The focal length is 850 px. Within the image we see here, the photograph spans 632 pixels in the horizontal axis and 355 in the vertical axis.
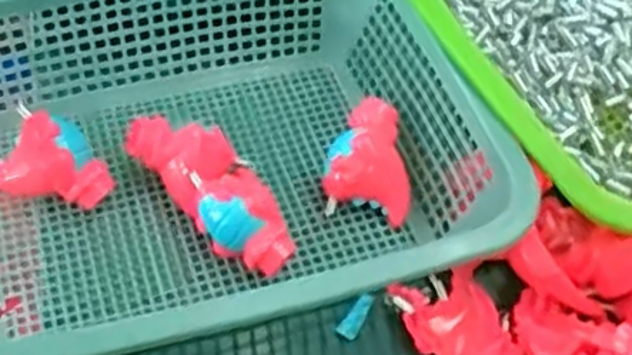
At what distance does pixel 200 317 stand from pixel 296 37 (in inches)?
10.76

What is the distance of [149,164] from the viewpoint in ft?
1.769

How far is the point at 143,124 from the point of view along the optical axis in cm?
53.6

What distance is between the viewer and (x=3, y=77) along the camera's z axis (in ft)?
1.849

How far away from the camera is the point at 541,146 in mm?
567

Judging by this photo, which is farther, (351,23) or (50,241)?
(351,23)

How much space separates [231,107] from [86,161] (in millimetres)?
141

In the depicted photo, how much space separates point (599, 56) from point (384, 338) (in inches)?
9.89

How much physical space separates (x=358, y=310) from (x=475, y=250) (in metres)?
0.090

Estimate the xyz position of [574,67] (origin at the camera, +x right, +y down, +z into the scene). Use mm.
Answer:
(175, -76, 602)

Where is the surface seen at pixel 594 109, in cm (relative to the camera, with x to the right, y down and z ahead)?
(18.5, -4.6, 59.3)

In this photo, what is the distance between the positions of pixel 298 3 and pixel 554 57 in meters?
0.181

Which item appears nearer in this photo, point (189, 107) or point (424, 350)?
point (424, 350)

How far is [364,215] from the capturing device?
22.50 inches

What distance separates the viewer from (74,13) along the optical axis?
555 millimetres

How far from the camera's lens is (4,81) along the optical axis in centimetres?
56.6

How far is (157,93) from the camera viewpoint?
24.07 inches

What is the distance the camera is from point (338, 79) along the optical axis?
2.108 feet

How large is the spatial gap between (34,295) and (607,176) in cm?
37.3

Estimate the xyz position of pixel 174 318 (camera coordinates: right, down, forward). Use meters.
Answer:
(-0.070, 0.070, 0.423)

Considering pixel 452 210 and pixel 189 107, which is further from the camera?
pixel 189 107
